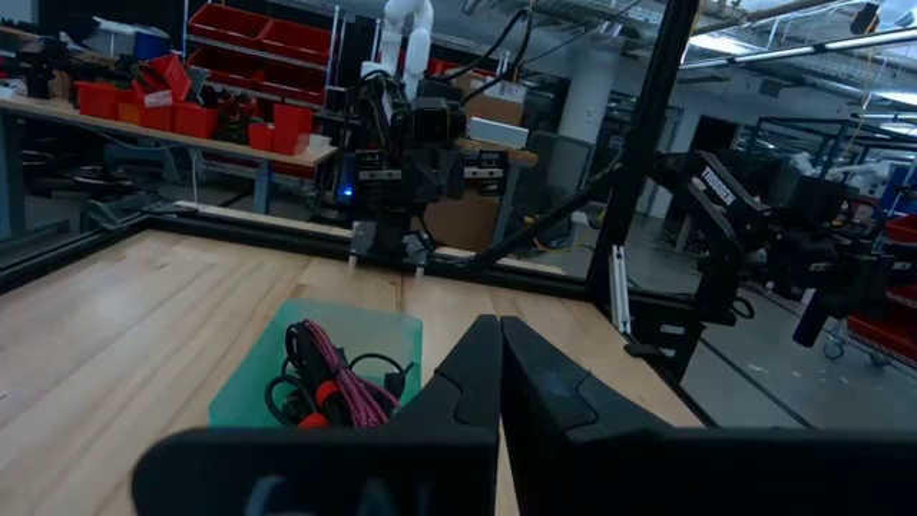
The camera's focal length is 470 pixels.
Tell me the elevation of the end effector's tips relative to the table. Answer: About 21.5 centimetres
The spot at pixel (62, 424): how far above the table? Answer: About 0.0 centimetres
